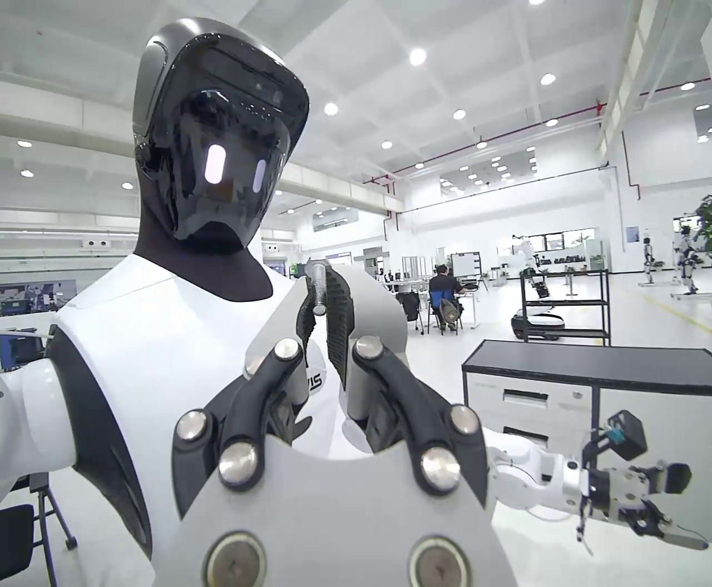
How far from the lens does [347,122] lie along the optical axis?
16.555ft

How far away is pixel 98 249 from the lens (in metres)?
5.297

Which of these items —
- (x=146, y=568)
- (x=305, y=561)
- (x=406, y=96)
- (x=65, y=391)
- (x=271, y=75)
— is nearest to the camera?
(x=305, y=561)

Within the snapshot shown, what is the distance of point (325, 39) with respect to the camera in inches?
133.21

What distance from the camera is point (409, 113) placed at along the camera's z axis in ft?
15.999

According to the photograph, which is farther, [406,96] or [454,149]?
[454,149]

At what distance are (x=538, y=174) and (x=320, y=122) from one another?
4984 millimetres

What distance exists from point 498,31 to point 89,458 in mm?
5191

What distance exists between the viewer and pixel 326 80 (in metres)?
4.063

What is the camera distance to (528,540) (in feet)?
1.576

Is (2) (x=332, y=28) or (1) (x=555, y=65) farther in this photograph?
(1) (x=555, y=65)

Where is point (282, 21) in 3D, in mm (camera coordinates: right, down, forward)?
(-720, -3359, 3184)

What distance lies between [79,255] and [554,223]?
9922 mm

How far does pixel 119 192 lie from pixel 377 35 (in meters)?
5.154

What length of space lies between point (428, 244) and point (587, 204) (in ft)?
11.351

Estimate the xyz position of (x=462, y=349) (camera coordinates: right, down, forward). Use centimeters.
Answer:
(177.1, 93.9, 381.1)

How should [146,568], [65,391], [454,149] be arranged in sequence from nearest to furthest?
1. [65,391]
2. [146,568]
3. [454,149]

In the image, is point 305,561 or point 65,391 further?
point 65,391

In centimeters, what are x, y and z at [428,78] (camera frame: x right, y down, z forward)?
(142.0, -331.5, 406.4)

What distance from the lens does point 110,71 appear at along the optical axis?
3.264 m

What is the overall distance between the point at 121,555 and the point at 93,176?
5.570 metres

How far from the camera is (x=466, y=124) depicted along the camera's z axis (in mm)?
5095

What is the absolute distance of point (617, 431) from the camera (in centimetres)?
31.6
